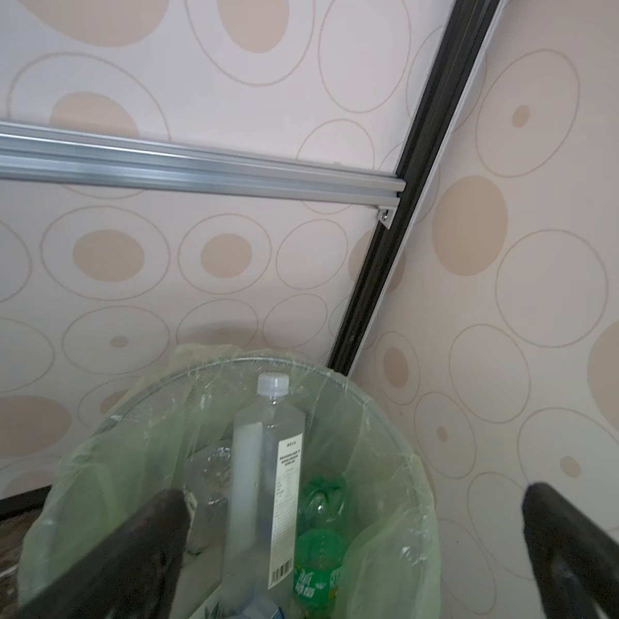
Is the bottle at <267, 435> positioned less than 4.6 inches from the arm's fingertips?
No
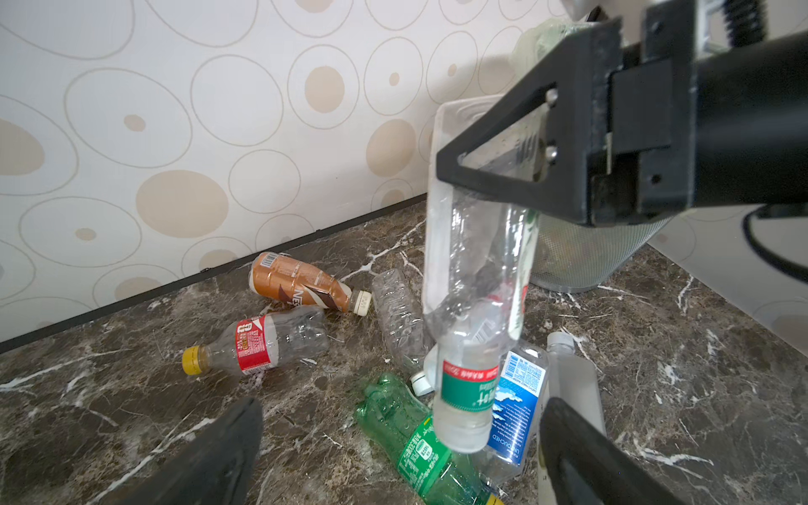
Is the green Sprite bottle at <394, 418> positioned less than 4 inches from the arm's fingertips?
No
